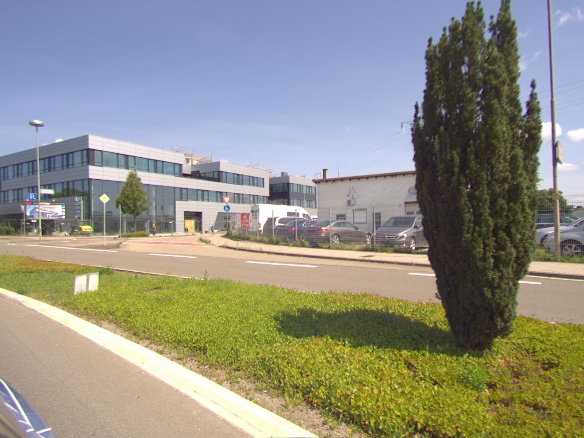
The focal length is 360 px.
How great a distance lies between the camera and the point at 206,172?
79751 mm

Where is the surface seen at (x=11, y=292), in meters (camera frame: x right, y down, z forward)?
(-6.19, 1.57, 8.22)

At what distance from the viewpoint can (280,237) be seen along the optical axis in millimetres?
20514

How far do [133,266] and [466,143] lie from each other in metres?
12.6

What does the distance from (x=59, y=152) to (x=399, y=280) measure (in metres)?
64.3

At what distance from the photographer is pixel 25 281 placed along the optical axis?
377 inches

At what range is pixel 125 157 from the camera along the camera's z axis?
5971 cm

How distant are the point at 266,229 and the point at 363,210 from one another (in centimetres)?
1853

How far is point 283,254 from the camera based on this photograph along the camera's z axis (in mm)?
15838

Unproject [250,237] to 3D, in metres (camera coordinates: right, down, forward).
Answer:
(-2.82, 1.21, 24.86)

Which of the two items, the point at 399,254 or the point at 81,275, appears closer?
the point at 81,275

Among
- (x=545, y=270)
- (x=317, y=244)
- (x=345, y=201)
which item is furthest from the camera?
(x=345, y=201)

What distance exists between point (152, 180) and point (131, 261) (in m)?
52.8

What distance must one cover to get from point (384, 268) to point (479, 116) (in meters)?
8.42

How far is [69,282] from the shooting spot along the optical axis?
30.8 ft

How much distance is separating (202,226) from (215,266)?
6252cm

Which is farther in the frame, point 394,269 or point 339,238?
point 339,238

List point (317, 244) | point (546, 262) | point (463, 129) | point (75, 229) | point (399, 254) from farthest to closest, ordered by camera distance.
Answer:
point (75, 229) → point (317, 244) → point (399, 254) → point (546, 262) → point (463, 129)

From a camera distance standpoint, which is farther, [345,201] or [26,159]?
[26,159]

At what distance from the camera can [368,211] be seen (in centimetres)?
3794

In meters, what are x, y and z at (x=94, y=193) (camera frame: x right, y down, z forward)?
(-29.55, -3.72, 55.41)

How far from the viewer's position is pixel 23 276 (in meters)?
10.6

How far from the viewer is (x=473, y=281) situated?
8.29 meters
